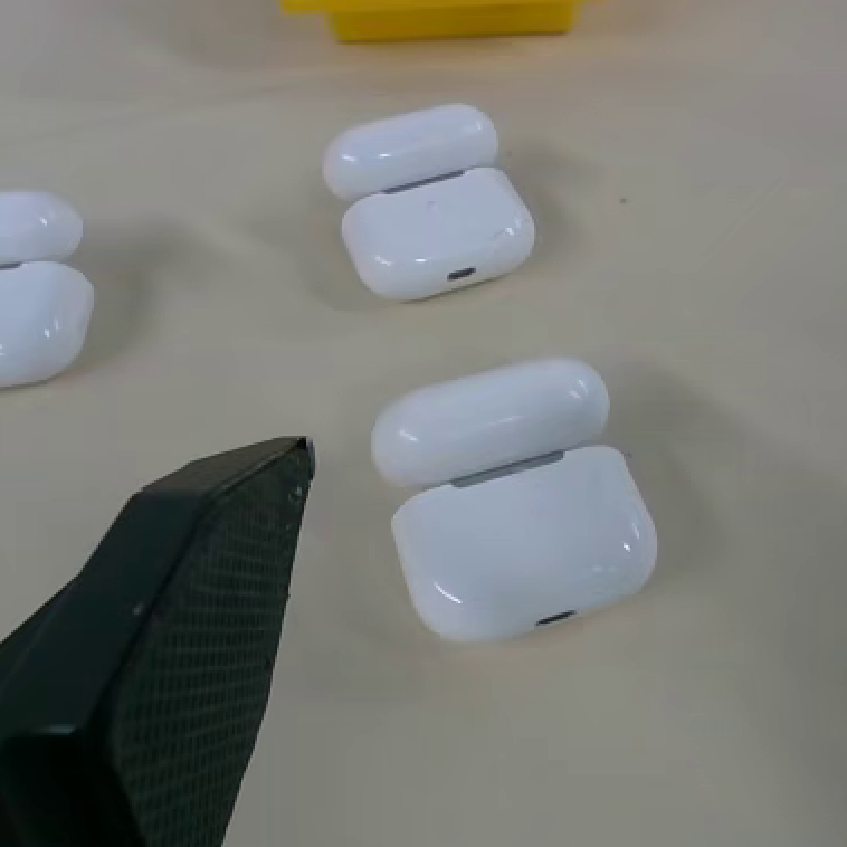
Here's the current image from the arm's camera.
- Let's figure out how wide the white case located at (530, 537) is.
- 2.0 in.
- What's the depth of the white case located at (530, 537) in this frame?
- 7.1 in.
